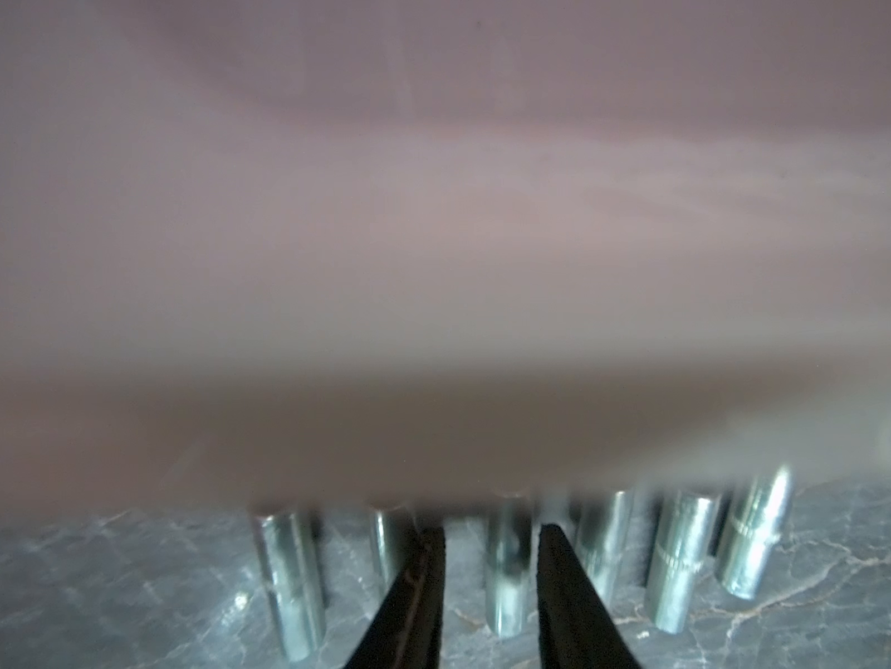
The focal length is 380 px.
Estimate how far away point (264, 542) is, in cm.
8.7
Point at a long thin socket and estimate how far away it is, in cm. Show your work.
Location: (752, 528)
Edge pixels: (730, 593), (771, 475)
Size in pixels = √((771 - 730)² + (593 - 475)²) = 125 px
Real size ≈ 3.5 cm
Distance from the camera = focal length × real size / size in pixels = 380 × 3.5 / 125 = 10.6 cm
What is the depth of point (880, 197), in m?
0.077
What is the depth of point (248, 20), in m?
0.058
